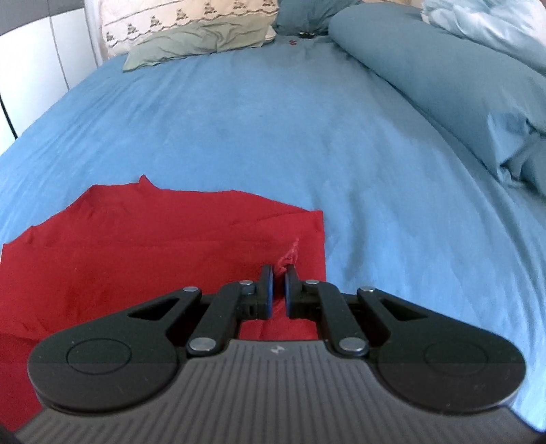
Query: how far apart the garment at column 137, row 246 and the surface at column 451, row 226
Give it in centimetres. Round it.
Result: 31 cm.
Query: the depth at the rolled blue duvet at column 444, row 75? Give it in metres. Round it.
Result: 0.31 m.
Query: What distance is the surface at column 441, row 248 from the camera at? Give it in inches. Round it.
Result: 8 in.
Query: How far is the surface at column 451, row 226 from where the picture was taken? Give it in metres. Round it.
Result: 0.22 m.
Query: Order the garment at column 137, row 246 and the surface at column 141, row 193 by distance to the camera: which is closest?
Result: The garment at column 137, row 246.
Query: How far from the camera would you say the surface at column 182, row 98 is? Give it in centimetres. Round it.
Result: 49 cm.
